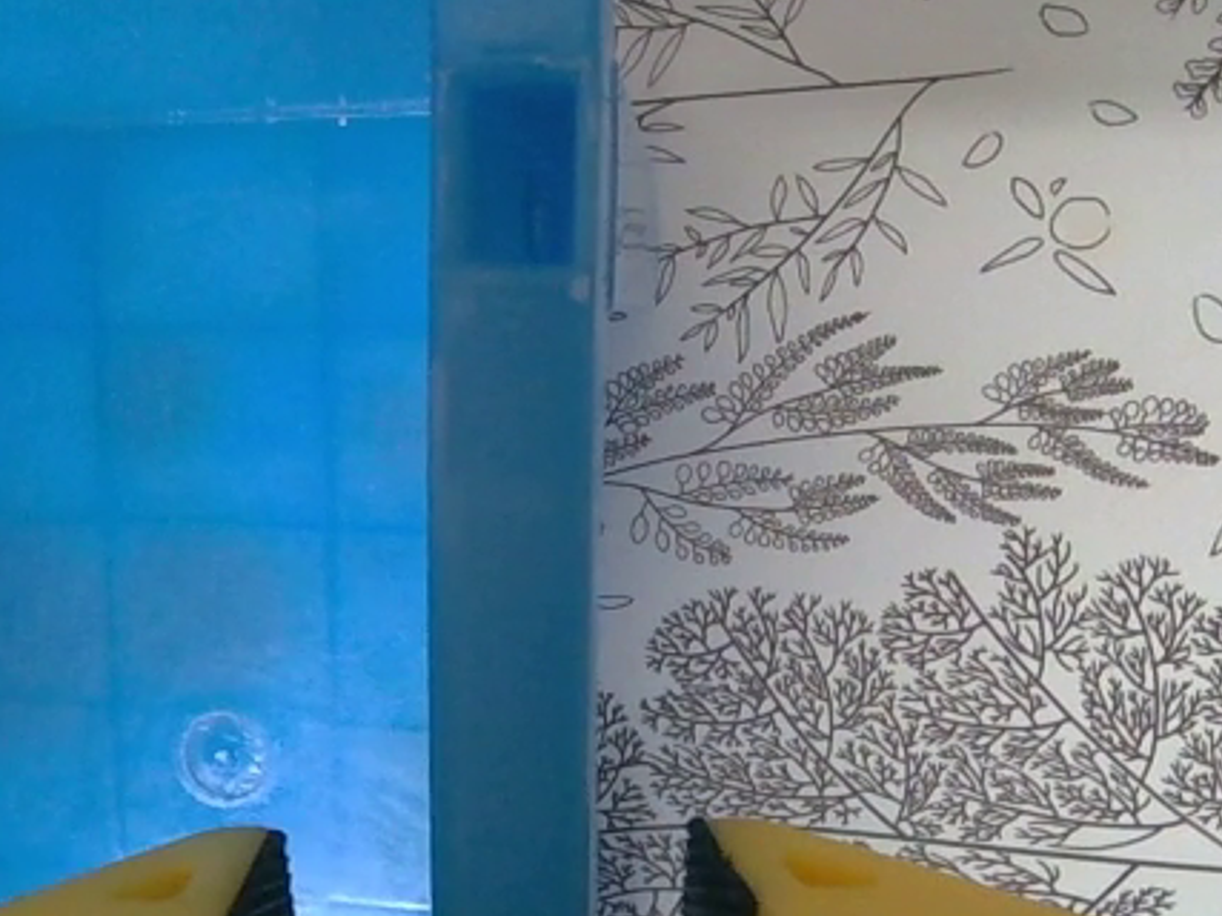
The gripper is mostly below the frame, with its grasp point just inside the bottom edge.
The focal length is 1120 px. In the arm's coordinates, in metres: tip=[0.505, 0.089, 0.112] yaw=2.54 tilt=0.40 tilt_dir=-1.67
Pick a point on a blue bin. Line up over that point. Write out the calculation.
Blue bin: at (81, 161)
Going straight down, the gripper lands at: (489, 874)
Gap right in the picture ≈ -0.086 m
Gap up in the picture ≈ 0.076 m
Picture right, in the arm's axes = (cos(yaw), sin(yaw)) = (cos(2.54), sin(2.54)) = (-0.824, 0.566)
Picture up, in the arm's axes = (-sin(yaw), cos(yaw)) = (-0.566, -0.824)
Move = gap right × picture right + gap up × picture up = -0.086 × (-0.824, 0.566) + 0.076 × (-0.566, -0.824) = (0.028, -0.111) m
New position = tip + move = (0.505, 0.089) + (0.028, -0.111) = (0.533, -0.022) m
Length of the move = √(0.028² + (-0.111)²) = 0.114 m
Lined up before moving (within 0.02 m)? 0.114 ≥ 0.02, so no
